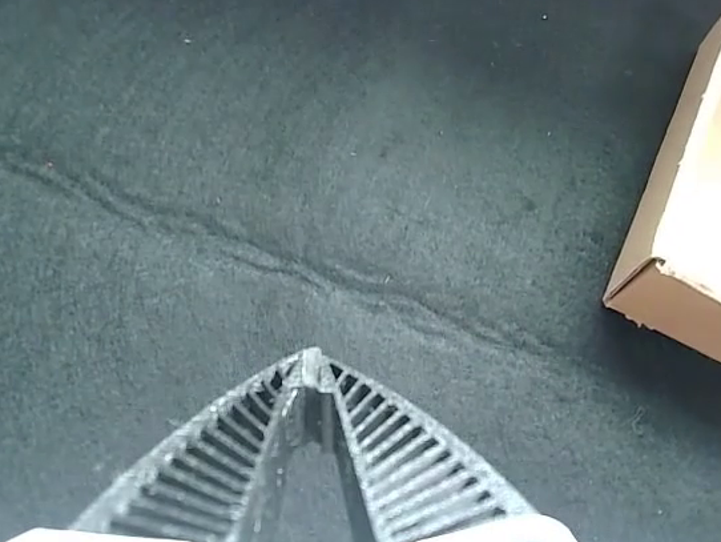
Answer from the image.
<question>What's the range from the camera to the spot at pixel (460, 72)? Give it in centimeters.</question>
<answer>About 27.7 cm from the camera.</answer>
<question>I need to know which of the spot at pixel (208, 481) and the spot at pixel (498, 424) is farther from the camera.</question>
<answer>The spot at pixel (498, 424) is the farther one.</answer>
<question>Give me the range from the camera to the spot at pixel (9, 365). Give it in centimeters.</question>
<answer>It's 20.4 cm away.</answer>
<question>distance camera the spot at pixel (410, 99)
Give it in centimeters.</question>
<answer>I'd estimate 26.9 cm.</answer>
